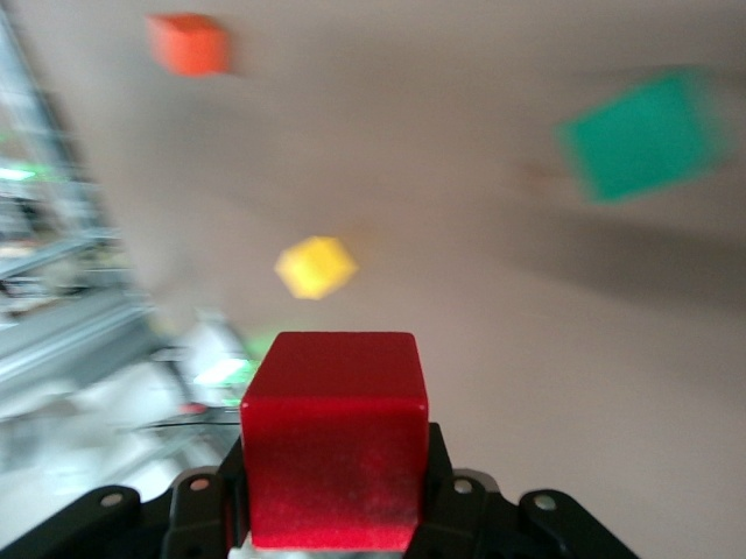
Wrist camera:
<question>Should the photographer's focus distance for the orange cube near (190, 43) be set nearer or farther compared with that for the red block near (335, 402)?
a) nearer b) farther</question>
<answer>b) farther</answer>
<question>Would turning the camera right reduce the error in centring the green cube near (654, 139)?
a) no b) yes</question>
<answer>b) yes</answer>
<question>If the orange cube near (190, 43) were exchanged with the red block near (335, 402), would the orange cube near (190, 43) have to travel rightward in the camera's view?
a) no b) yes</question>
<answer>b) yes</answer>
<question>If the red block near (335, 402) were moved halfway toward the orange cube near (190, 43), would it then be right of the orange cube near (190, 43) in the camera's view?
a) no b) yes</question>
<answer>b) yes</answer>
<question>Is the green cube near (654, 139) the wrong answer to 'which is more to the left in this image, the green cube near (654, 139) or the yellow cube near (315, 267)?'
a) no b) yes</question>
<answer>b) yes</answer>
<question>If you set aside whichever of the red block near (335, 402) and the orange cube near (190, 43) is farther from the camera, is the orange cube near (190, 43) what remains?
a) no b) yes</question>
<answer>a) no</answer>
